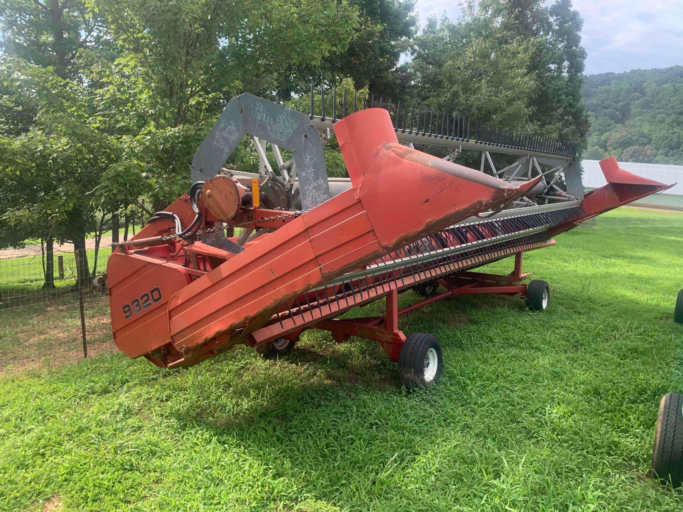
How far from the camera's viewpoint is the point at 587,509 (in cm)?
262

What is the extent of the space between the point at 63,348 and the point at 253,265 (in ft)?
14.0

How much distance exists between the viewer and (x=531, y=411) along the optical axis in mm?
3736

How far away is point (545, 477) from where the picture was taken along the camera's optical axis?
286 cm

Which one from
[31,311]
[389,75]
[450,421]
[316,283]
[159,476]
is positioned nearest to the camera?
[316,283]

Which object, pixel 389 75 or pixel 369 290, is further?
pixel 389 75

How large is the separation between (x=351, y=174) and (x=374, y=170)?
157 mm

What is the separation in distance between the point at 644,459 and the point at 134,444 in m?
3.64

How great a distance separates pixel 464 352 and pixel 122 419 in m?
3.56

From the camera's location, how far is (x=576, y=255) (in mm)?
12273

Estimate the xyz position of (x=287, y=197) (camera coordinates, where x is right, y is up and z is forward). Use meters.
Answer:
(-0.44, 0.48, 3.68)

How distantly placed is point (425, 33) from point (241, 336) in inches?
752

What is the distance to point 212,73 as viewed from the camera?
24.1ft

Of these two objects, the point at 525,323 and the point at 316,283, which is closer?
the point at 316,283

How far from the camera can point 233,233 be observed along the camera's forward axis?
469 cm

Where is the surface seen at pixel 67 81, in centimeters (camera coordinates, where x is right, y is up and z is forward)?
(-398, 254, 649)

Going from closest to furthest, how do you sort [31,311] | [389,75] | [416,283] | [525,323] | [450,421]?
[450,421]
[416,283]
[525,323]
[31,311]
[389,75]

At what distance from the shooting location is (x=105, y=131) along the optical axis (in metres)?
7.93

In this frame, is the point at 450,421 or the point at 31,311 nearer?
the point at 450,421

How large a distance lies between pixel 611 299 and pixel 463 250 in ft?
13.7

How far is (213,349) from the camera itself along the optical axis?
3242 mm

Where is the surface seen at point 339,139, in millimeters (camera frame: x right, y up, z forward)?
(-9, 652, 2486)

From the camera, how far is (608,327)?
6.00 meters
